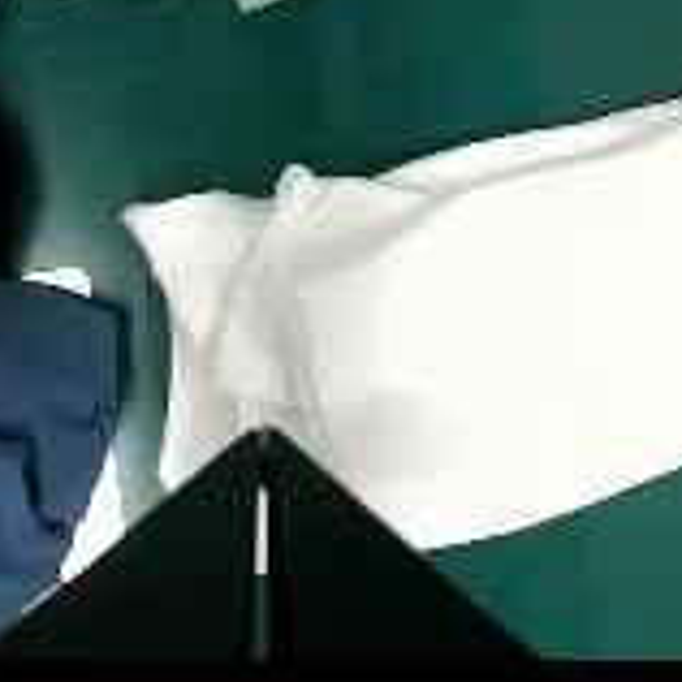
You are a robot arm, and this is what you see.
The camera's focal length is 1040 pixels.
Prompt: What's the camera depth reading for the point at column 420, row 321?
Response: The point at column 420, row 321 sits about 0.457 meters away.

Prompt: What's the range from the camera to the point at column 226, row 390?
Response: It's roughly 0.465 meters from the lens.

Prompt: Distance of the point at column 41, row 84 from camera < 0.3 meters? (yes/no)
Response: no

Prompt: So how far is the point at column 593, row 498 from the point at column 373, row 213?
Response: approx 0.161 meters

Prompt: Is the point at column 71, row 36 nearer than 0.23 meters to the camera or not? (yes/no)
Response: no

